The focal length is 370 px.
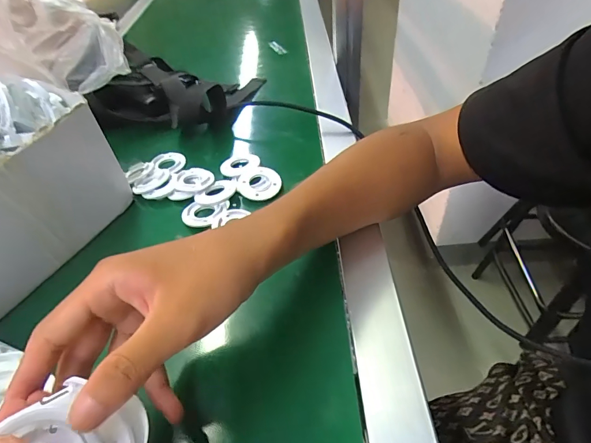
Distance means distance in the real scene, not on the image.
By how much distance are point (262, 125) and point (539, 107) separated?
30.5 centimetres

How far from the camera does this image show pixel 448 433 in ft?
1.135

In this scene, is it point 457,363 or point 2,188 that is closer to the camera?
point 2,188

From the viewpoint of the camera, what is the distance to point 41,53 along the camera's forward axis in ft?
1.524

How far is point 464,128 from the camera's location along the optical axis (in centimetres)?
30.4

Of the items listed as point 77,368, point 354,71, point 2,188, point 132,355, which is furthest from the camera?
point 354,71

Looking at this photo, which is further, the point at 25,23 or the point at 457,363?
the point at 457,363

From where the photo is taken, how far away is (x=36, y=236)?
0.966 ft

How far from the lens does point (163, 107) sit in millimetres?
487

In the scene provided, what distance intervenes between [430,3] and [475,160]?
1338 millimetres

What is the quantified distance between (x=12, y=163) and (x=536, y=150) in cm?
36.3

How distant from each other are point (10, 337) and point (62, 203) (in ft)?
0.381

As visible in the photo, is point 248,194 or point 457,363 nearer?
point 248,194

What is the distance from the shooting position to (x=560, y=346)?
40.04 inches

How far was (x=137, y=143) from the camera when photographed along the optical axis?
514 mm

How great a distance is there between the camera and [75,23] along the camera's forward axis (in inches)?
17.14

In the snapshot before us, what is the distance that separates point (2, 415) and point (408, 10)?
1.600m

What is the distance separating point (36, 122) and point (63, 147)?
0.072 metres

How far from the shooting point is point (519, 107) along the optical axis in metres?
0.276

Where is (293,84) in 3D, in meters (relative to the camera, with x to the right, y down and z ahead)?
(-0.004, -0.222, 0.603)

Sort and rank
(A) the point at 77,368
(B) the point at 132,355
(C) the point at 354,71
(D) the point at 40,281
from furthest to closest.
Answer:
1. (C) the point at 354,71
2. (D) the point at 40,281
3. (A) the point at 77,368
4. (B) the point at 132,355

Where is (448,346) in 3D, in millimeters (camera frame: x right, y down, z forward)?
(504, 414, 1262)

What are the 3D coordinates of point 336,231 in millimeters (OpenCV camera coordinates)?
(31, 7, 288)
